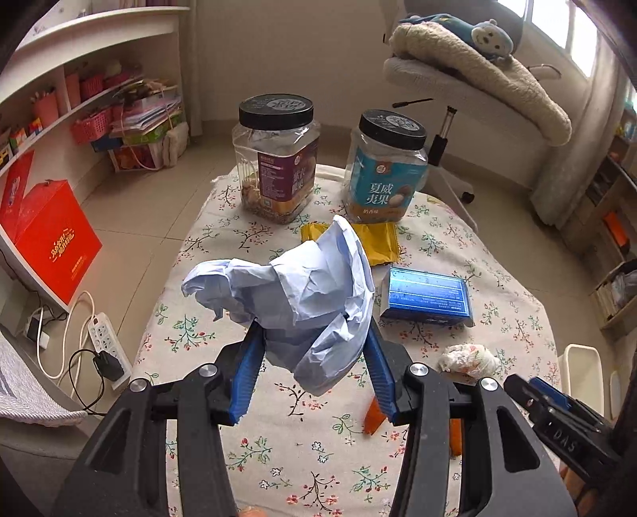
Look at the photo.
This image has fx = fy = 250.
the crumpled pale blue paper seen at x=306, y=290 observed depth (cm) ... 9
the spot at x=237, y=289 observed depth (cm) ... 10
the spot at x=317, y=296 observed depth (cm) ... 9
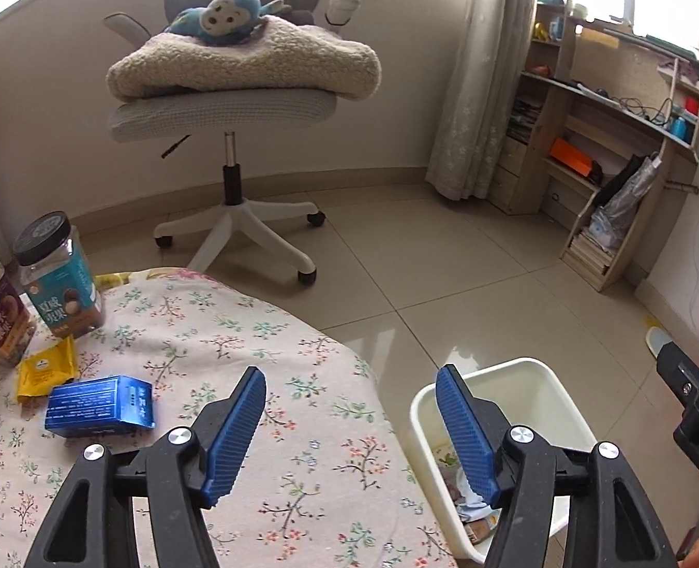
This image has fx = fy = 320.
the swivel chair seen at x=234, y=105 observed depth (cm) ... 48
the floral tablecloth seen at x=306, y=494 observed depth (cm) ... 24
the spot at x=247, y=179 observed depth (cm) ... 121
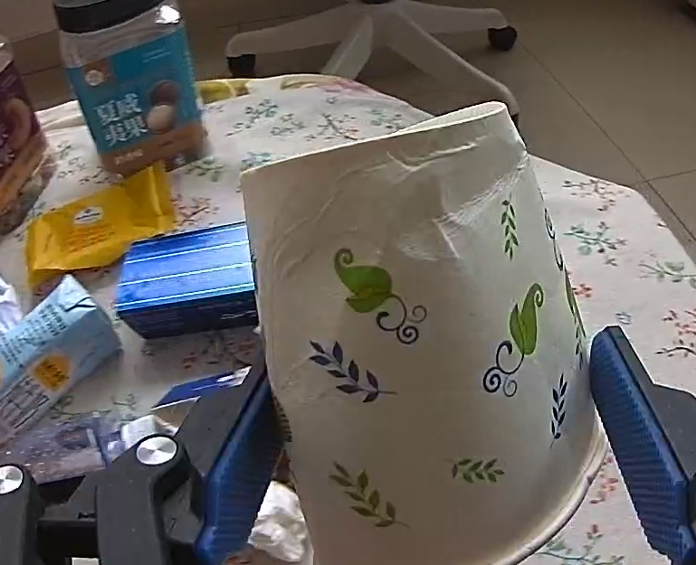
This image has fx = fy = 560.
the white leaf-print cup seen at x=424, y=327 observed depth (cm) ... 9
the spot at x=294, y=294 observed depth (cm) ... 10
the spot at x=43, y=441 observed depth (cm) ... 27
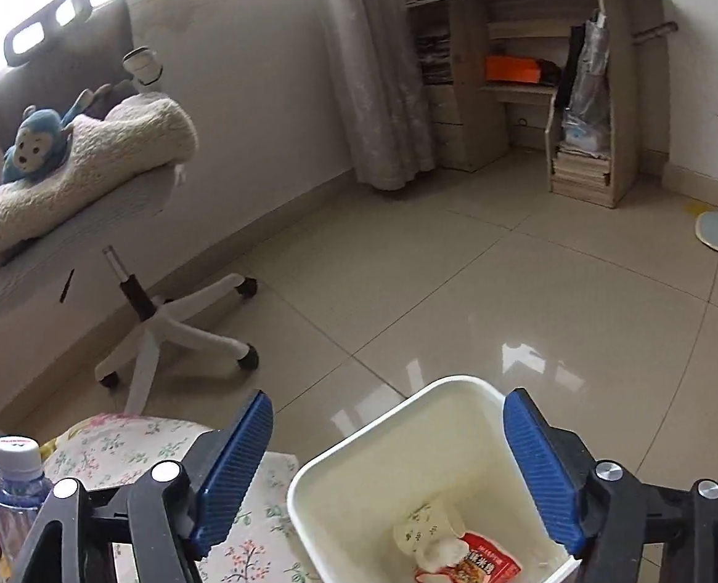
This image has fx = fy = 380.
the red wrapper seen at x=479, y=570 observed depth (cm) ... 36
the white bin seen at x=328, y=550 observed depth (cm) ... 28
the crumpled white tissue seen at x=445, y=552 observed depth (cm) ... 37
